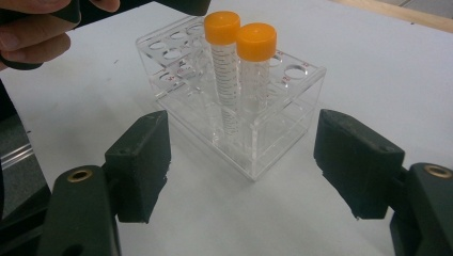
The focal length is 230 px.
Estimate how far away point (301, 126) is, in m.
0.23
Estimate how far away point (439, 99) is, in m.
0.24
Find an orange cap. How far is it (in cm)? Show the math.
Location: (256, 34)
Endpoints: (236, 42), (276, 42)
Apparent size = 276 - 236 = 40 px
Real size ≈ 2.0 cm
Distance from the camera = focal length · real size / apparent size = 230 · 2.0 / 40 = 11.5 cm
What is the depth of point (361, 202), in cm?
7.7
